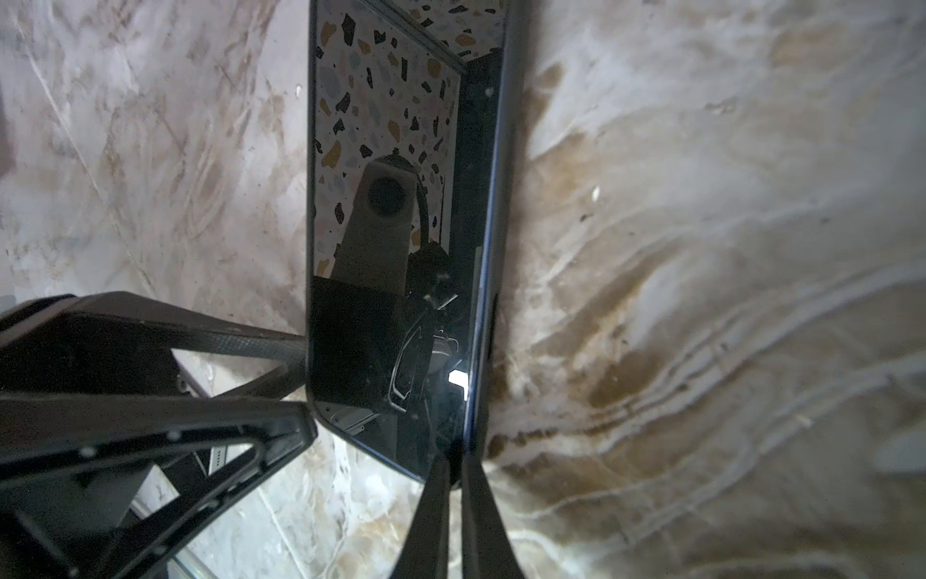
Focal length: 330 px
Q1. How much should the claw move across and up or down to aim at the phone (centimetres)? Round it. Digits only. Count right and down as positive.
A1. (-1, -10)

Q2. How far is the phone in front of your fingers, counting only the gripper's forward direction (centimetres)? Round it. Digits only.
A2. 5

